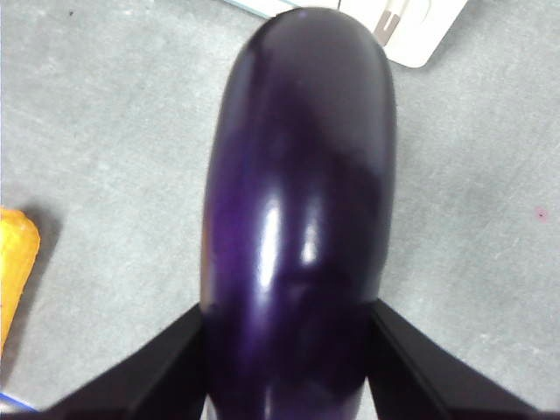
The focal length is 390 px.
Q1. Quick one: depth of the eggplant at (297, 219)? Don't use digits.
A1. Eight centimetres.

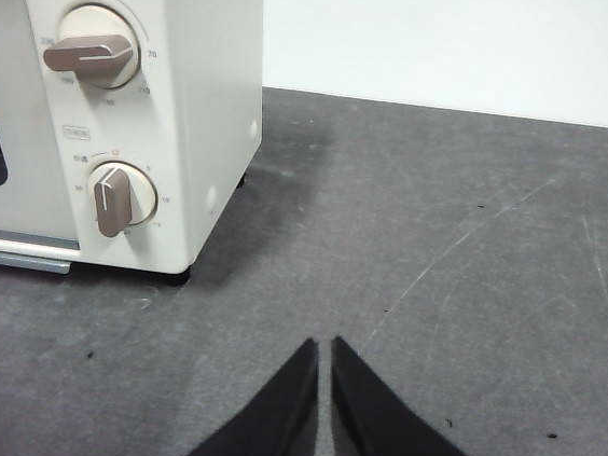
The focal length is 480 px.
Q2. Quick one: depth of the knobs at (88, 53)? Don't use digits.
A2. Twenty-one centimetres.

